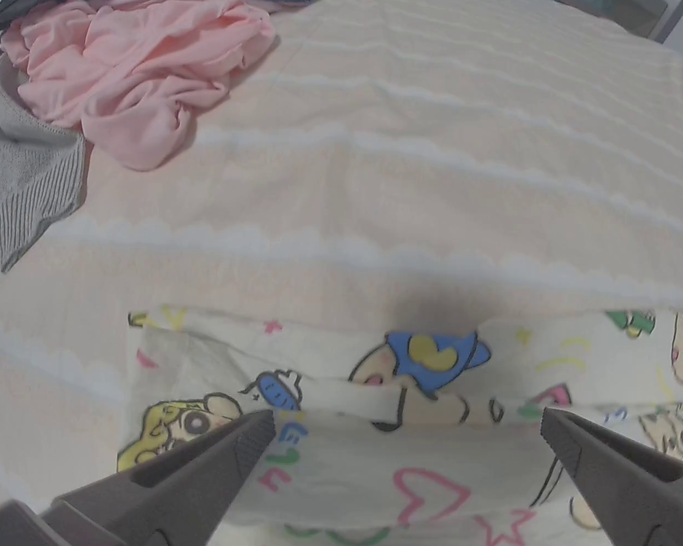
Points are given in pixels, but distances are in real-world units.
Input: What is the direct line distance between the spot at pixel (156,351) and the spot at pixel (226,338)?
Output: About 0.034 metres apart.
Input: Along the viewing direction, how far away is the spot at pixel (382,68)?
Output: Roughly 0.214 metres from the viewpoint.
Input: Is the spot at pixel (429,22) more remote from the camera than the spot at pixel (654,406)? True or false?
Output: True
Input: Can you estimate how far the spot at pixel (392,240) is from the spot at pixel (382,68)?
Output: It comes to 0.179 metres.
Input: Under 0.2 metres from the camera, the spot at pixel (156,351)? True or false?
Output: True
